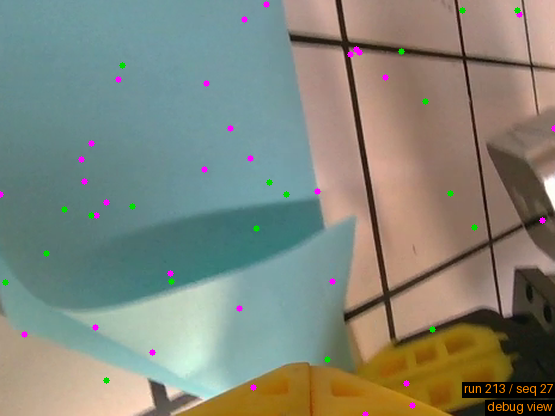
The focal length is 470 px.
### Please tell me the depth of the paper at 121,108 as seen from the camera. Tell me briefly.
It's about 12.1 centimeters away.

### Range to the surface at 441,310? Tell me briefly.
I'd estimate 21.4 centimeters.

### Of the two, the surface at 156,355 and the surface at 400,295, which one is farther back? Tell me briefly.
The surface at 400,295 is deeper.

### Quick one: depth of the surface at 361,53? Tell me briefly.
Looks like 18.8 centimeters.

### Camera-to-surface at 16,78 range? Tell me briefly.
Looks like 10.5 centimeters.

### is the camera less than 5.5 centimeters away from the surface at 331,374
no

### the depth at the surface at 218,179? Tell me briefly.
Estimated at 13.8 centimeters.

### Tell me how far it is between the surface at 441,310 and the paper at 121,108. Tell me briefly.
~16.5 centimeters

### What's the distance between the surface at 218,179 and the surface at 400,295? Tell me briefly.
That's roughly 9.8 centimeters.

